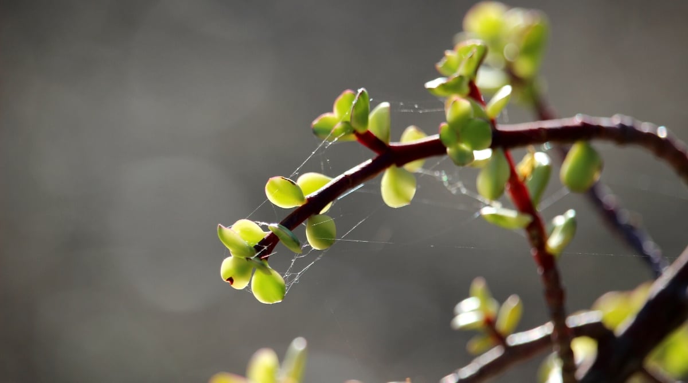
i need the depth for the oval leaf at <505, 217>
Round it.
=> 20 cm
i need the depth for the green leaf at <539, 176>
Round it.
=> 20 cm
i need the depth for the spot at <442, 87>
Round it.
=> 19 cm
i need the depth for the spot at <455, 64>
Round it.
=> 20 cm
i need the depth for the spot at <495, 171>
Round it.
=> 19 cm
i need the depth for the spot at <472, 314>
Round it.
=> 25 cm
